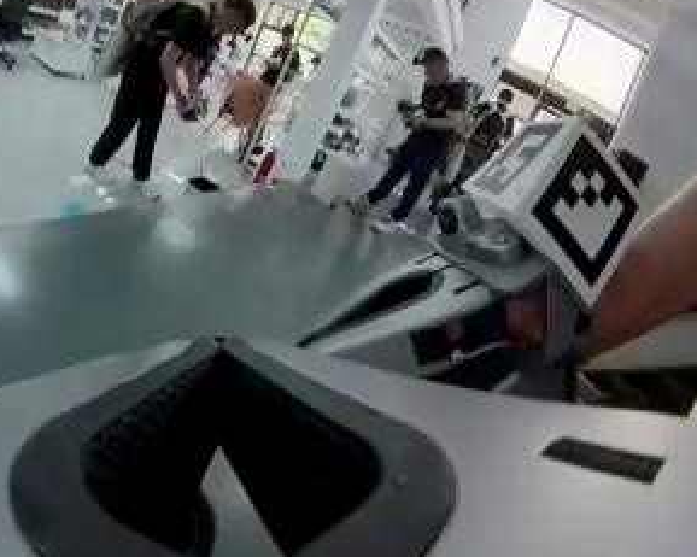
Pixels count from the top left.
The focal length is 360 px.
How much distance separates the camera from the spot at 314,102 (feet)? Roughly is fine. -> 10
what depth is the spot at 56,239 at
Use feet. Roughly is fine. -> 4
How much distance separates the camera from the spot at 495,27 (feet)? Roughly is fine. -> 21
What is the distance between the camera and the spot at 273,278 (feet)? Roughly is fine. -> 6
